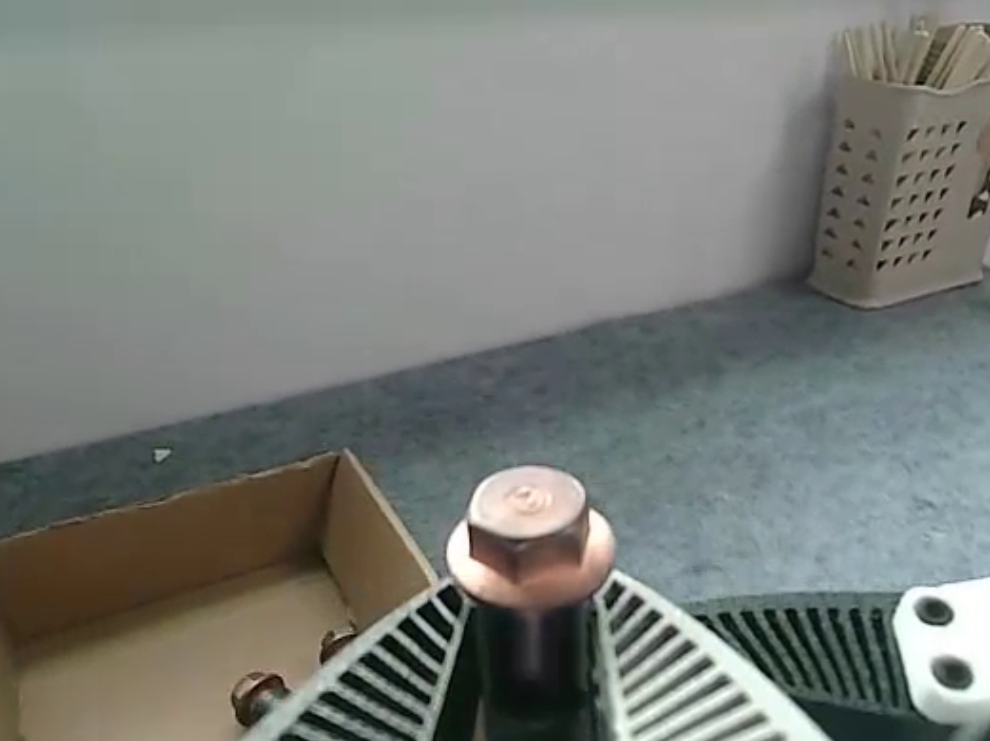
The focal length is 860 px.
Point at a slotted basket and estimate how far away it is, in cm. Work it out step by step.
Pixel: (914, 181)
Opposite edges: (904, 299), (937, 89)
Size in the image = √((937 - 904)² + (299 - 89)²) = 213 px
Real size ≈ 15.4 cm
Depth = focal length · real size / size in the image = 860 · 15.4 / 213 = 62.2 cm
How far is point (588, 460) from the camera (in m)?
0.472
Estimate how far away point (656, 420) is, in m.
0.510
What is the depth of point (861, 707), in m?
0.124
